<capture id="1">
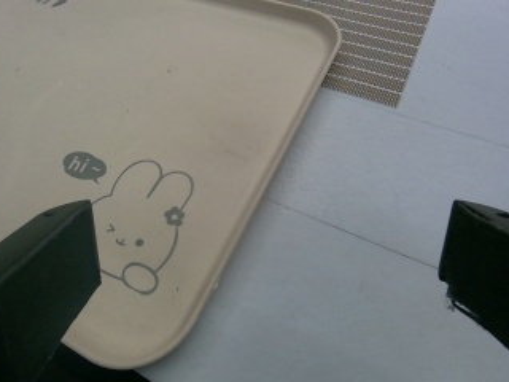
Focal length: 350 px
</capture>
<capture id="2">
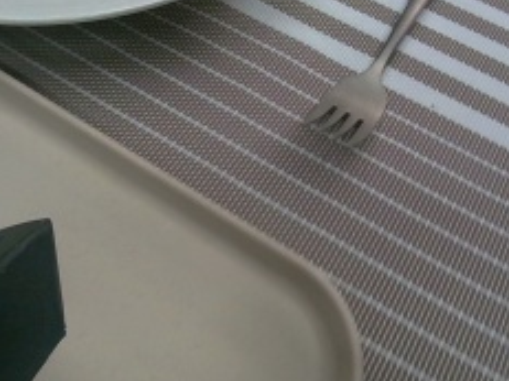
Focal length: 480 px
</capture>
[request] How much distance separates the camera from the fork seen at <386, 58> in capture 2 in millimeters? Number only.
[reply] 206
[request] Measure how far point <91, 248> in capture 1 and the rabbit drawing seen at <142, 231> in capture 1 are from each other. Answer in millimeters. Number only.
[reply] 111
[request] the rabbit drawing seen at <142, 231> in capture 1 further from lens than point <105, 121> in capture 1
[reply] no
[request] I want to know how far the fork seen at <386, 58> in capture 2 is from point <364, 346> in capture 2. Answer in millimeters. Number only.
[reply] 122
